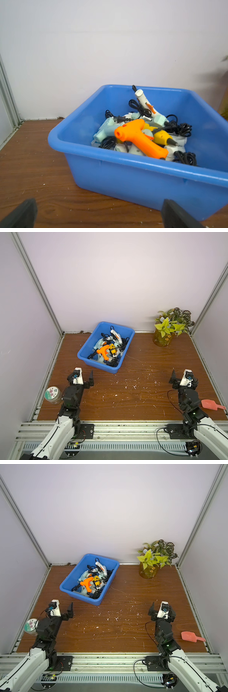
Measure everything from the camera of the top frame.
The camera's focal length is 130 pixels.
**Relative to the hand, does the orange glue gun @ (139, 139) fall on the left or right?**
right

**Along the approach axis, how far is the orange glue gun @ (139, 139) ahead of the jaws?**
16.8 centimeters

